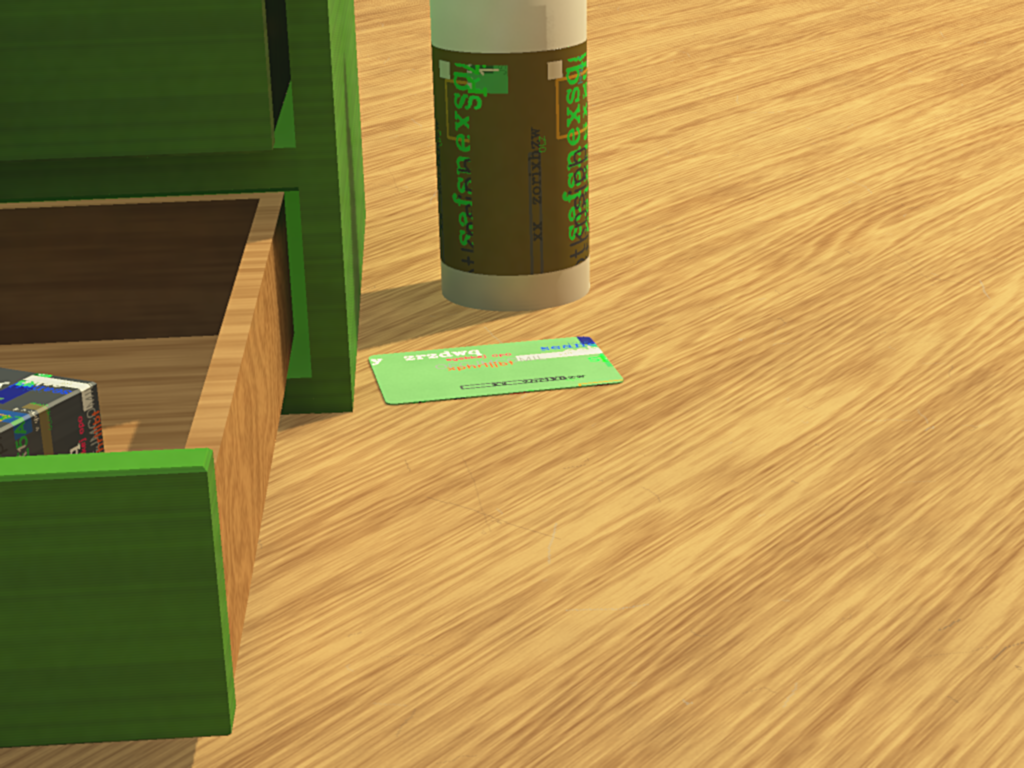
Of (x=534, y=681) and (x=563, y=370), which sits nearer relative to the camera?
(x=534, y=681)

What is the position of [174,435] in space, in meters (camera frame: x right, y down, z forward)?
(-0.105, 0.016, 0.552)

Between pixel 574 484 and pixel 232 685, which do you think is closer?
pixel 232 685

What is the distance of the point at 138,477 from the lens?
0.364 meters

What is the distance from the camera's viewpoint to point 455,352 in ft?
2.191

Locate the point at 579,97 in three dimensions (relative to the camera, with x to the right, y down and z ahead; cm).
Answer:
(2.7, -11.4, 70.3)

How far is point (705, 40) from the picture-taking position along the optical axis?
134.2 cm

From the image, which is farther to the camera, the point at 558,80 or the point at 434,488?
the point at 558,80

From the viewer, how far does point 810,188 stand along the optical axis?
2.943 ft

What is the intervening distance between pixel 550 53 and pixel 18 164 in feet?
0.702

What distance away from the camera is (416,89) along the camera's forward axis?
118.4cm

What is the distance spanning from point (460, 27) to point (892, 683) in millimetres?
349

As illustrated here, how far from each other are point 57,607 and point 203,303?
0.279 meters

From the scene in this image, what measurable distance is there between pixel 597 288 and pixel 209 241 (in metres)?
0.182

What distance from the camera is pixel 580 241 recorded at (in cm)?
72.3

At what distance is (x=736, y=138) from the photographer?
1013 millimetres

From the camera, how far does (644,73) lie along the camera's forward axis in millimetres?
1217
